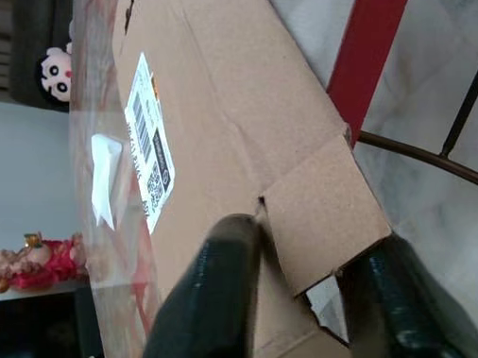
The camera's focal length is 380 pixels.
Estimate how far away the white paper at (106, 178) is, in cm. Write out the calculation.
Physical size ≈ 7.9 cm
Endpoints: (106, 137), (106, 223)
Size in the image = 223 − 137 = 86 px
Distance from the camera = focal length × physical size ÷ size in the image = 380 × 7.9 ÷ 86 = 34.9 cm
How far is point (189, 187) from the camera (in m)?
0.150
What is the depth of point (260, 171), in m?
0.103
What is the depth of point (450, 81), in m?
0.831
